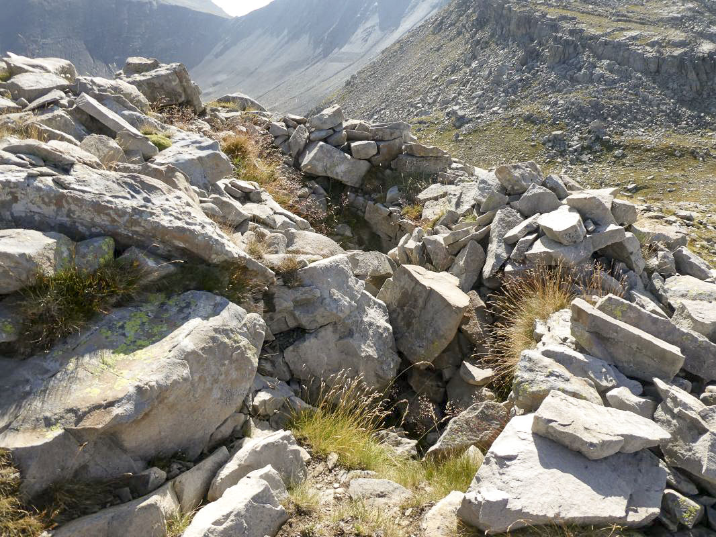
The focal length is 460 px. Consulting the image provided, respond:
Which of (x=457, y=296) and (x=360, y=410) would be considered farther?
(x=457, y=296)

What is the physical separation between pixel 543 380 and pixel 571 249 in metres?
3.39

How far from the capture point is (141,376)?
4578 mm

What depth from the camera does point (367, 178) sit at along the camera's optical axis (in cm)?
1374

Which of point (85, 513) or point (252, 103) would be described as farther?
point (252, 103)

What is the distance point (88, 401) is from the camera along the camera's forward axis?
432 cm

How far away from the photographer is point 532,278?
7.68m

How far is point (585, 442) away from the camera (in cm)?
420

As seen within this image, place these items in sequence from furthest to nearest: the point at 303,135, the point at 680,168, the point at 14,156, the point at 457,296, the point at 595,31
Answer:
the point at 595,31, the point at 680,168, the point at 303,135, the point at 457,296, the point at 14,156

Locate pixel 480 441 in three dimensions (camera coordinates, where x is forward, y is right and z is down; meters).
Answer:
(5.65, 1.51, 2.13)

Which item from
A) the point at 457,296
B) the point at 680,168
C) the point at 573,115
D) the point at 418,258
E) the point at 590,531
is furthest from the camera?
the point at 573,115

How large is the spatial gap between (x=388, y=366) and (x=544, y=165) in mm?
28887

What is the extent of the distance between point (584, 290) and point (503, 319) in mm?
1432

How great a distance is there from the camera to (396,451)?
20.2 ft

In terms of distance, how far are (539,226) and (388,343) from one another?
3.56 m

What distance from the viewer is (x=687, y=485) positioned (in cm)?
438

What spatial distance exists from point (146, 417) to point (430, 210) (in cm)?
870

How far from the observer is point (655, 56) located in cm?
3834

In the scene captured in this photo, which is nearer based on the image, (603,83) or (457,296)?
(457,296)

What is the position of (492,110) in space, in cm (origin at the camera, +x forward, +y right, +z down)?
(4138, 1217, -1429)

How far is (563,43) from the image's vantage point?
44.1 metres

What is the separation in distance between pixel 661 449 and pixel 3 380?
6474mm

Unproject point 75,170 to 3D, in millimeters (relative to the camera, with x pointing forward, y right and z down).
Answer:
(5711, -3522, -1227)
